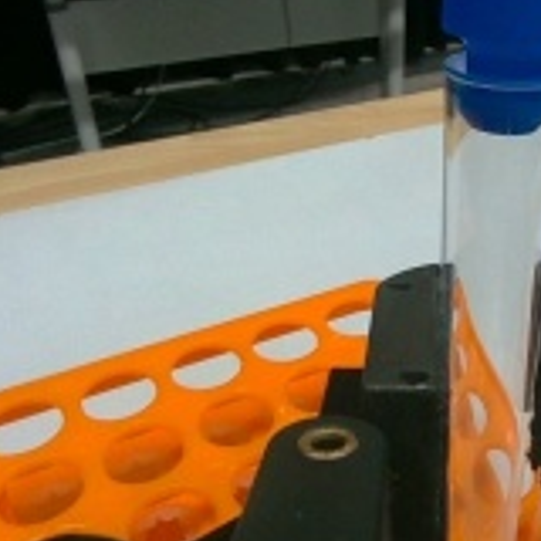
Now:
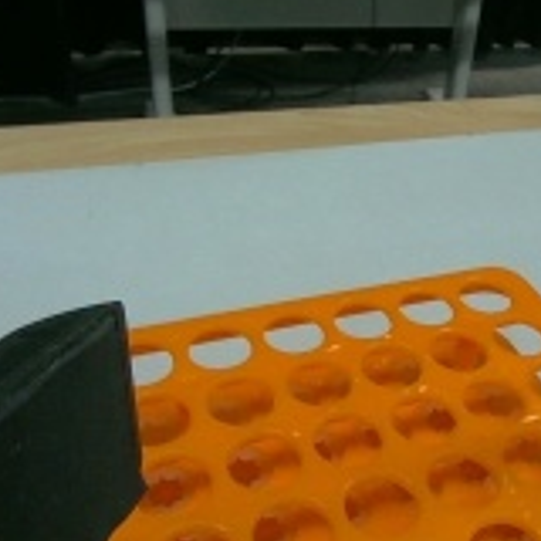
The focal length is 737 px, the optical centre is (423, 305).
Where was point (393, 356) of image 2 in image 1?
[240, 407]
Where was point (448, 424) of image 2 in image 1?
hidden
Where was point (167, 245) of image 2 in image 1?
[19, 303]
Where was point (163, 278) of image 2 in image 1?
[12, 343]
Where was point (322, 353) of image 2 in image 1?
[152, 415]
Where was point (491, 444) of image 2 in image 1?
hidden
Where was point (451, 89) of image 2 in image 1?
[386, 98]
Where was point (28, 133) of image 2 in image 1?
out of view
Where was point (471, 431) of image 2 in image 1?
hidden
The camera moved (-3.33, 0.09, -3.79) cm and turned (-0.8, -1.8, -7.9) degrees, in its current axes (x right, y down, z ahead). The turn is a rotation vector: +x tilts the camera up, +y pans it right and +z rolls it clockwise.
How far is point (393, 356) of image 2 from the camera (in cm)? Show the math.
Match in image 1: (240, 407)
Lens distortion: small
Corrected for the turn = (240, 407) rotated by (0.8, 1.8, 7.9) degrees = (253, 372)
Shift in x = 253 − 393 = -140 px
Pixels from centre = 253 − 423 = -170 px
Depth = (focal length × move right − pixels from centre × move ahead) ÷ shift = (737 × (-3.33) − (-170) × (-3.79)) ÷ (-140) = (-2454.21 − 644.3) ÷ (-140) = -3098.51 ÷ (-140) = 22.1 cm
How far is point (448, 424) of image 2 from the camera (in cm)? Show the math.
Match in image 1: hidden, so can't triangulate
Depth by eye ≈ 20.8 cm
